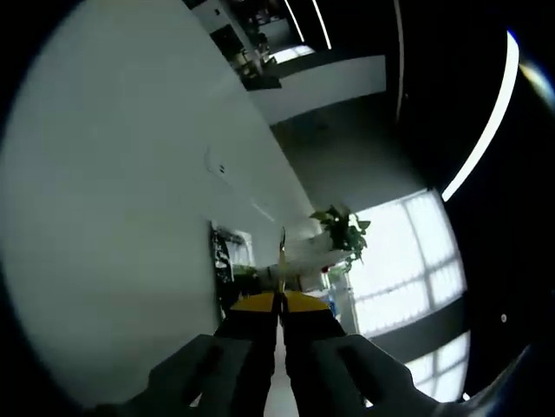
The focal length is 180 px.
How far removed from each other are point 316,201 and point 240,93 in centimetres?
219.5

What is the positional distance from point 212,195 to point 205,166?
2.02 inches

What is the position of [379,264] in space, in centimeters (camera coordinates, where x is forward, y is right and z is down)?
(210.6, 130.1, 73.8)

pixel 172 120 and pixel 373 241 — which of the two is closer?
pixel 172 120

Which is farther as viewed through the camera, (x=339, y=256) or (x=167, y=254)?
(x=339, y=256)

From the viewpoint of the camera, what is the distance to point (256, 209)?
1.416 feet

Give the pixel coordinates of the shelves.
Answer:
(247,39)

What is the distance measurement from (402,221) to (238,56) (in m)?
4.162

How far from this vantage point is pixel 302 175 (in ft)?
9.422

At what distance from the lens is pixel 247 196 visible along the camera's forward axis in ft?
1.323

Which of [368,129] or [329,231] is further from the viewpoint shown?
[368,129]

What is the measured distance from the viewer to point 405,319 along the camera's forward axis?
1.664 meters

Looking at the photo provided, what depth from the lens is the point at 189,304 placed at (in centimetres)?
16.3

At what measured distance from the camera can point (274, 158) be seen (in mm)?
805

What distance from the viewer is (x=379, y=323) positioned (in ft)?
5.862

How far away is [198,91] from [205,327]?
1.355 ft

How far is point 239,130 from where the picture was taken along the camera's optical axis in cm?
47.3

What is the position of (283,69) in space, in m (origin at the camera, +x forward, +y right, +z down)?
(2.103, 0.031, -1.990)
